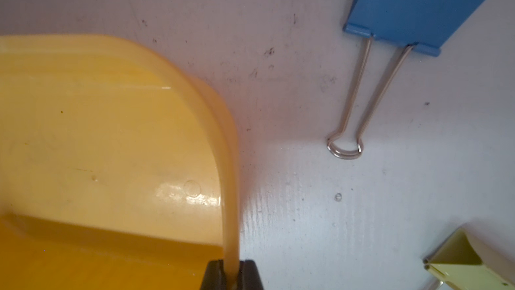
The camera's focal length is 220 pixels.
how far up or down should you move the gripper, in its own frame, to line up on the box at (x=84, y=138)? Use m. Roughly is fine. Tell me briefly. Shift 0.02 meters up.
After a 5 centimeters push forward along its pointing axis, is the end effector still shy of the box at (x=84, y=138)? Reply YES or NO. YES
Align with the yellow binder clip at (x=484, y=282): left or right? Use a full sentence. Measured against the claw, the yellow binder clip at (x=484, y=282) lies right.
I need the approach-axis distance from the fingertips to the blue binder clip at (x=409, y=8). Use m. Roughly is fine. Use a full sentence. The approach depth from the fingertips to the blue binder clip at (x=409, y=8) is about 0.07 meters.
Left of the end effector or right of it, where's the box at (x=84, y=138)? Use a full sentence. Compared with the jaws, the box at (x=84, y=138) is off to the left.
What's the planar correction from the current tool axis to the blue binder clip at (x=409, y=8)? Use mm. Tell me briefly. You'd move 84 millimeters right and 96 millimeters up.
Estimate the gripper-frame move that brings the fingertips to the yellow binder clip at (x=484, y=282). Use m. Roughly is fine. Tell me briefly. Shift 0.15 meters right, 0.04 meters down and 0.02 meters forward.
